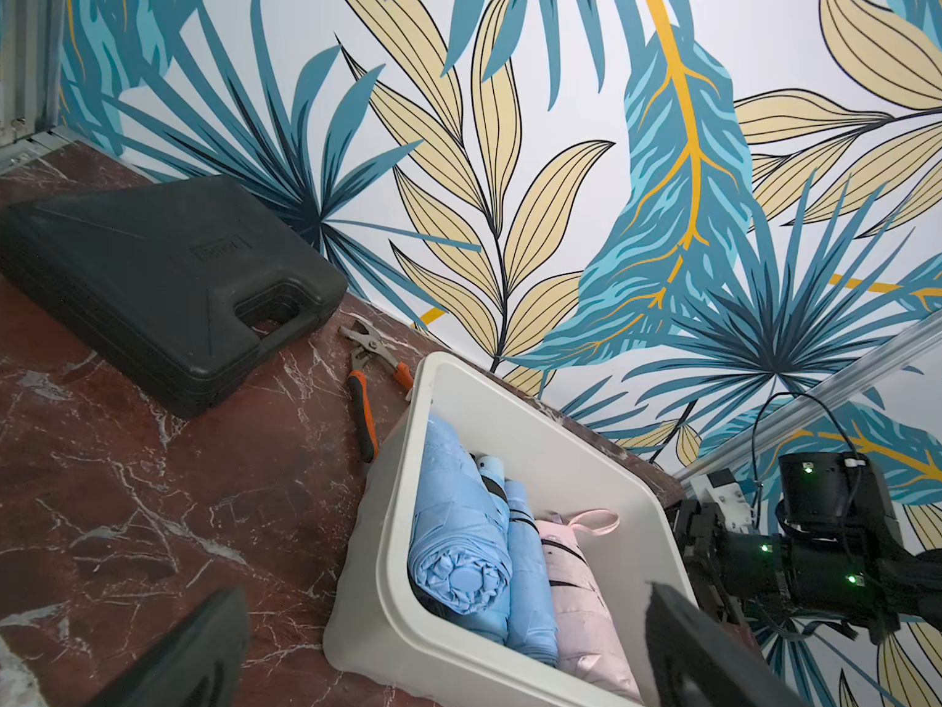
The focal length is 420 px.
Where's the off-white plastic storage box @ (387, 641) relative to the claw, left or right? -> left
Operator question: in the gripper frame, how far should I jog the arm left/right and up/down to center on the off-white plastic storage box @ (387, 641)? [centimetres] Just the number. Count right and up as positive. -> [-3, -13]
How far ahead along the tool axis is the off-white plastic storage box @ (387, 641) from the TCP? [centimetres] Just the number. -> 7
